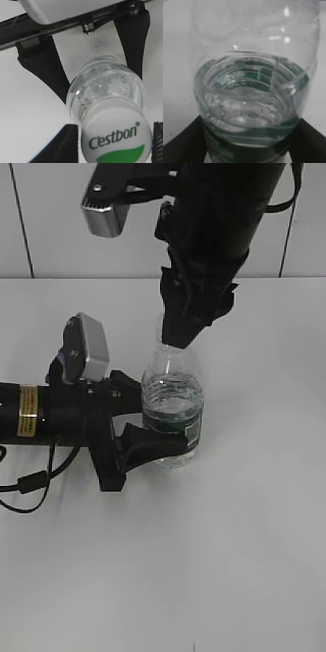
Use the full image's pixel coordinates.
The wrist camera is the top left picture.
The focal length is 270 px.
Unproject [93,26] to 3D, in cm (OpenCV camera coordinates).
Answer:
(0.9, -3.9, 19.2)

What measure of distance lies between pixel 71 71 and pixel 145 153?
18.7 cm

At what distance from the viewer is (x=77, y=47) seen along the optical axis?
0.956 feet

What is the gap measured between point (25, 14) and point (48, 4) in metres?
0.103

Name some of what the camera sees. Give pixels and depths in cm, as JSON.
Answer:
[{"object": "white cap", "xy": [115, 146], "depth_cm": 11.5}]

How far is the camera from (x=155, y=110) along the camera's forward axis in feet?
0.964

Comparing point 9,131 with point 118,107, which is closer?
point 118,107

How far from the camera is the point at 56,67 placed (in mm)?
219

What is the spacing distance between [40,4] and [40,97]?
0.182m

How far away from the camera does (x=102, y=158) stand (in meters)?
0.116

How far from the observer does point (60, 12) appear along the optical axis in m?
0.131

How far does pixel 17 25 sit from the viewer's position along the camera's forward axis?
201 mm

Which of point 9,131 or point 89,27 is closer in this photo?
point 89,27

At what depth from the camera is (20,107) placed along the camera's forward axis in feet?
0.990

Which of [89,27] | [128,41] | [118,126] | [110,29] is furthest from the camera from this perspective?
[110,29]

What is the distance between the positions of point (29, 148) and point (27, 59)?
13.4 cm

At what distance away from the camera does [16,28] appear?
0.663 feet

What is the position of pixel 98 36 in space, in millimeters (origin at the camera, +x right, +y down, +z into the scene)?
(18, -48, 289)
